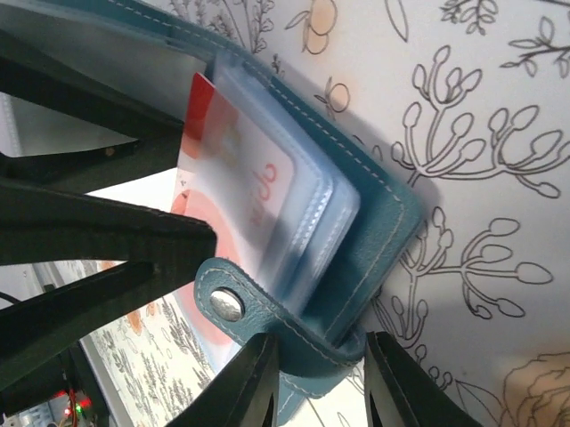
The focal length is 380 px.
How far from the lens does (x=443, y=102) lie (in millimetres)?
73

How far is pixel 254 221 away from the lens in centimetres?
10.6

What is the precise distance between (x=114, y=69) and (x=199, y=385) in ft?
0.49

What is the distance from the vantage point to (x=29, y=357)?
91 millimetres

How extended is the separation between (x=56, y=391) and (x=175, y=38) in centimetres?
41.7

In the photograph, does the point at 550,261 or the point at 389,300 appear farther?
the point at 389,300

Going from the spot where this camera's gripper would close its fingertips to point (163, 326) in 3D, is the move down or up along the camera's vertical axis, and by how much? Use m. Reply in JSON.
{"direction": "down", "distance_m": 0.029}

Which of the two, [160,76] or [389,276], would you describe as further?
[160,76]

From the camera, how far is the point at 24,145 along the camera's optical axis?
0.402ft

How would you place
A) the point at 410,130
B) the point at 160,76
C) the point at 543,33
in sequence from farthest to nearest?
the point at 160,76 > the point at 410,130 > the point at 543,33

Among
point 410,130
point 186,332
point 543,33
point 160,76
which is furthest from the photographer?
point 186,332

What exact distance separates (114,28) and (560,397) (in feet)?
0.45

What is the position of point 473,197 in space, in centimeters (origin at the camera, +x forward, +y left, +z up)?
(7.1, -3.7, 0.3)

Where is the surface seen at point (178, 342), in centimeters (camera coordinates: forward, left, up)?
(20.6, 5.6, -6.8)

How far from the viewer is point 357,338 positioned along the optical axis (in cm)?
9.8

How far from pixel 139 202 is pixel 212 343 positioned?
0.333 ft

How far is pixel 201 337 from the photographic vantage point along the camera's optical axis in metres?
0.15

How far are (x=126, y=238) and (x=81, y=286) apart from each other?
21 millimetres

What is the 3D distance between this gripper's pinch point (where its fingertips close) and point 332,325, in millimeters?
7

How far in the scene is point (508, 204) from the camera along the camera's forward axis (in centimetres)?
6.6

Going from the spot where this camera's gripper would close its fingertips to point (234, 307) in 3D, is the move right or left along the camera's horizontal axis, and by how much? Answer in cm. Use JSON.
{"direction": "left", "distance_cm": 2.3}

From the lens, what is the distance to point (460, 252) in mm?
75

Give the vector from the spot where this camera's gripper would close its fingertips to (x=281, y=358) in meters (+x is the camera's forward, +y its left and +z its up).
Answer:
(0.002, 0.011, -0.002)

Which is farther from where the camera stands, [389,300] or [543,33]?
[389,300]

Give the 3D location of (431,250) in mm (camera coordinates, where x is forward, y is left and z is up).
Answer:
(80, -32, -8)

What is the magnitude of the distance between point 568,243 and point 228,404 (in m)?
0.06

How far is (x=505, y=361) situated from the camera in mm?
71
